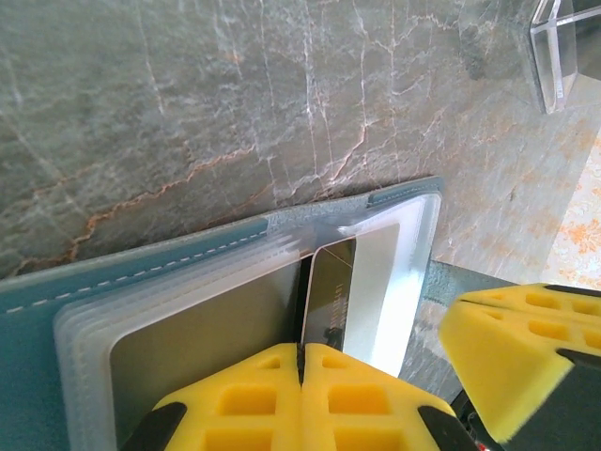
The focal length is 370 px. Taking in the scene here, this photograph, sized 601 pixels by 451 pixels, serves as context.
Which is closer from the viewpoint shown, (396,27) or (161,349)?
(161,349)

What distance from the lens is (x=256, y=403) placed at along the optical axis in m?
0.07

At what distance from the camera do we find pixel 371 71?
10.2 cm

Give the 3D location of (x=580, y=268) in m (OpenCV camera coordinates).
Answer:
(0.454, 0.067, 0.583)

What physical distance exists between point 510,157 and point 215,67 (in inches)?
8.64

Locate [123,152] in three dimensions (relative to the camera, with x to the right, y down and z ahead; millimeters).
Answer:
(-29, -12, 62)

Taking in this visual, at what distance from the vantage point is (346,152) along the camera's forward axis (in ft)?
0.35

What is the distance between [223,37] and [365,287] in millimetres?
93

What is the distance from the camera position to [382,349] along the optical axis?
6.54 inches

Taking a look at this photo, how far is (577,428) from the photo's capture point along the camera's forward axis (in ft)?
0.32

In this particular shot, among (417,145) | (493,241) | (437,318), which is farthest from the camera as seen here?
(493,241)

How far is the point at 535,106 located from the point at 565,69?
2.4 centimetres

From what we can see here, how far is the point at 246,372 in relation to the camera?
0.246 ft

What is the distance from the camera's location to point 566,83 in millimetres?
232

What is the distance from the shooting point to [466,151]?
0.17m

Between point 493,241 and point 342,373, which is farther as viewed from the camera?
point 493,241

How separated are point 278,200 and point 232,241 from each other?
1.7 centimetres

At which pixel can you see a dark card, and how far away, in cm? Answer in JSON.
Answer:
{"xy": [331, 298], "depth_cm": 10.4}
